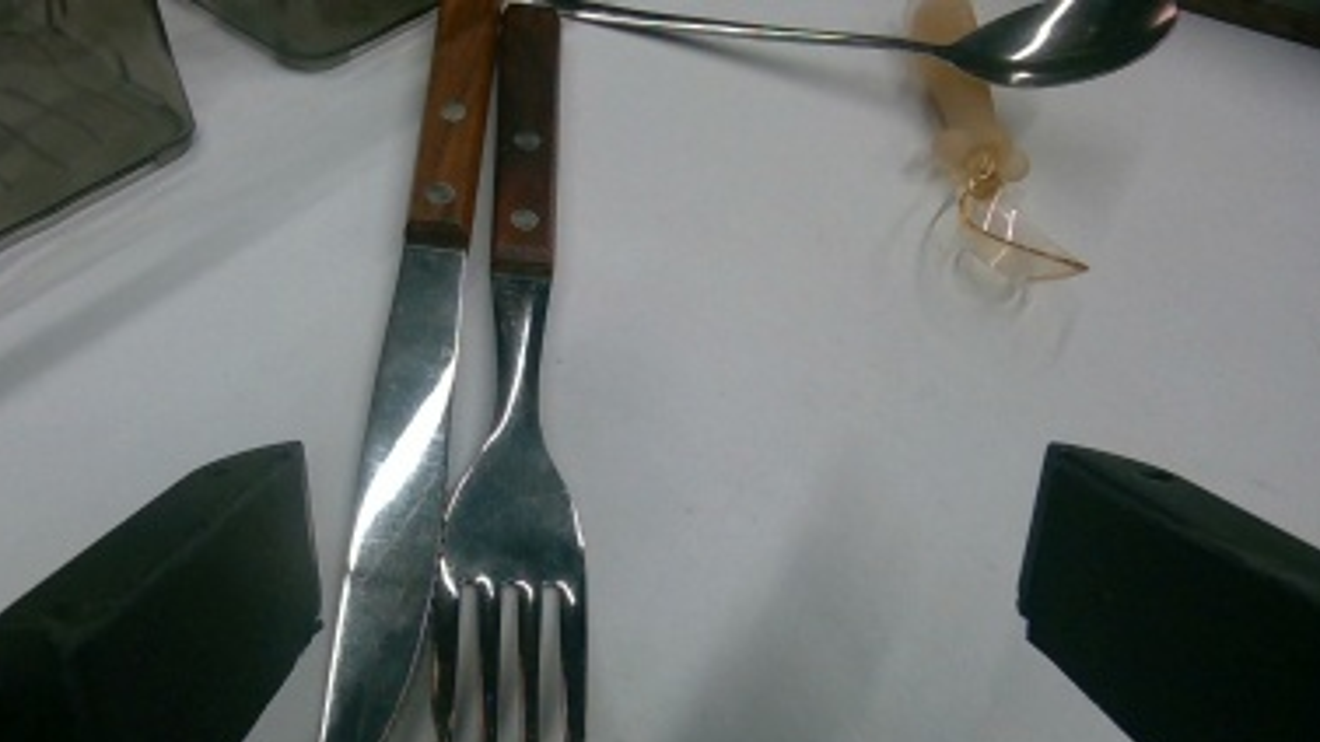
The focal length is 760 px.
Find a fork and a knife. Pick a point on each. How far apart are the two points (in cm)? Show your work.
Fork: at (512, 540), depth ≈ 12.7 cm
Knife: at (404, 446), depth ≈ 13.2 cm
Offset in the image plane ≈ 2.5 cm
Depth offset = 13.2 - 12.7 = 0.5 cm
Straight-line distance = √(offset in the image plane² + depth offset²) = √(2.5² + 0.5²) = 2.5 cm
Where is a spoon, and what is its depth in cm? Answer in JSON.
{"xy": [1059, 43], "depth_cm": 19.5}
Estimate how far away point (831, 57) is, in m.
0.234
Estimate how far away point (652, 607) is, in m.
0.126
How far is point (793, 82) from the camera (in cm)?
22.3
